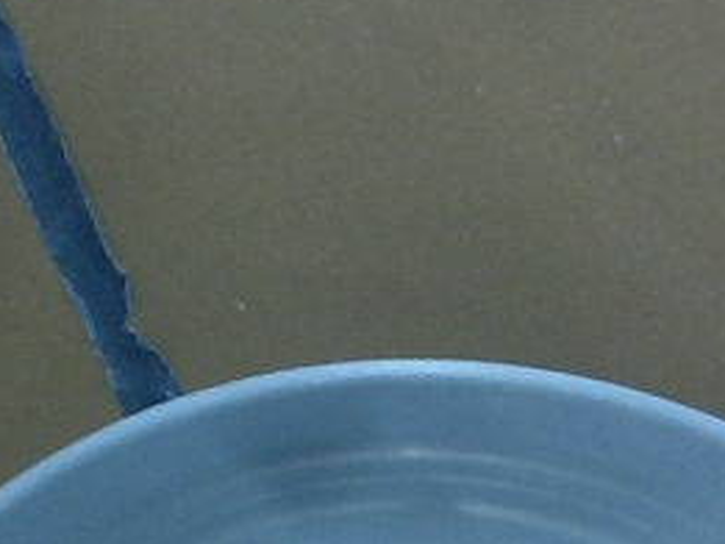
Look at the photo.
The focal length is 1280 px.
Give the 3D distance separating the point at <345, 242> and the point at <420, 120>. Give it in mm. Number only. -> 22
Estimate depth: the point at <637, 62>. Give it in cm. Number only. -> 20.0
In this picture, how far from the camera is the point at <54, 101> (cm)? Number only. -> 20.4
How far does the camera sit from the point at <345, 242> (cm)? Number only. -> 19.9
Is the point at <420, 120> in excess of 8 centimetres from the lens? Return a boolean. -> true
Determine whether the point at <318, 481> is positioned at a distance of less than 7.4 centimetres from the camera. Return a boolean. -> false
